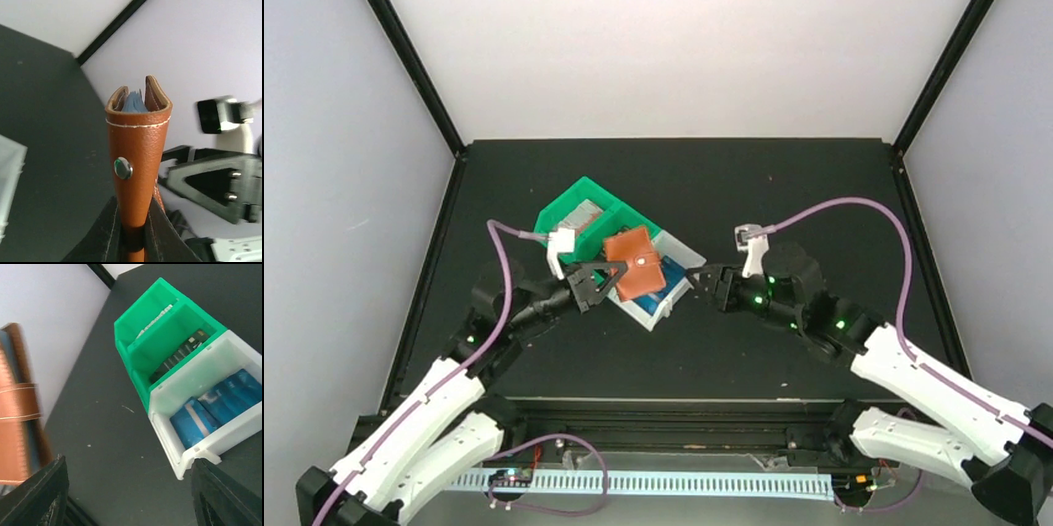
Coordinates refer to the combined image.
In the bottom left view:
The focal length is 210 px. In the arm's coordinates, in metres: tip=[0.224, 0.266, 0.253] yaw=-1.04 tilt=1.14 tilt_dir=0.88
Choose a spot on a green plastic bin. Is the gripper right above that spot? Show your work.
Green plastic bin: at (166, 329)
Spot straight below the gripper: (252, 509)
Error right in the image ≈ -0.045 m
Error up in the image ≈ 0.294 m
Image right, in the arm's axes = (cos(yaw), sin(yaw)) = (cos(-1.04), sin(-1.04)) = (0.506, -0.862)
Image up, in the arm's axes = (-sin(yaw), cos(yaw)) = (0.862, 0.506)
Move = error right × image right + error up × image up = -0.045 × (0.506, -0.862) + 0.294 × (0.862, 0.506) = (0.231, 0.188) m
Goal = tip + move = (0.224, 0.266) + (0.231, 0.188) = (0.455, 0.454) m
Length of the move = √(0.231² + 0.188²) = 0.298 m
Lined up (within 0.02 m)? 0.298 ≥ 0.02, so no
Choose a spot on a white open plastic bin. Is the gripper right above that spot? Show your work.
White open plastic bin: at (234, 351)
Spot straight below the gripper: (252, 509)
Error right in the image ≈ 0.046 m, after correcting for the viewing angle (in raw pixels, the point is left of the landing spot)
Error up in the image ≈ 0.191 m
Image right, in the arm's axes = (cos(yaw), sin(yaw)) = (cos(-1.04), sin(-1.04)) = (0.506, -0.862)
Image up, in the arm's axes = (-sin(yaw), cos(yaw)) = (0.862, 0.506)
Move = error right × image right + error up × image up = 0.046 × (0.506, -0.862) + 0.191 × (0.862, 0.506) = (0.188, 0.057) m
Goal = tip + move = (0.224, 0.266) + (0.188, 0.057) = (0.412, 0.323) m
Length of the move = √(0.188² + 0.057²) = 0.196 m
Lined up (within 0.02 m)? 0.196 ≥ 0.02, so no
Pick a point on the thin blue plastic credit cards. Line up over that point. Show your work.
Thin blue plastic credit cards: at (218, 407)
Spot straight below the gripper: (252, 509)
Error right in the image ≈ -0.004 m
Error up in the image ≈ 0.137 m
Image right, in the arm's axes = (cos(yaw), sin(yaw)) = (cos(-1.04), sin(-1.04)) = (0.506, -0.862)
Image up, in the arm's axes = (-sin(yaw), cos(yaw)) = (0.862, 0.506)
Move = error right × image right + error up × image up = -0.004 × (0.506, -0.862) + 0.137 × (0.862, 0.506) = (0.116, 0.073) m
Goal = tip + move = (0.224, 0.266) + (0.116, 0.073) = (0.340, 0.339) m
Length of the move = √(0.116² + 0.073²) = 0.137 m
Lined up to begin with (within 0.02 m)? 0.137 ≥ 0.02, so no
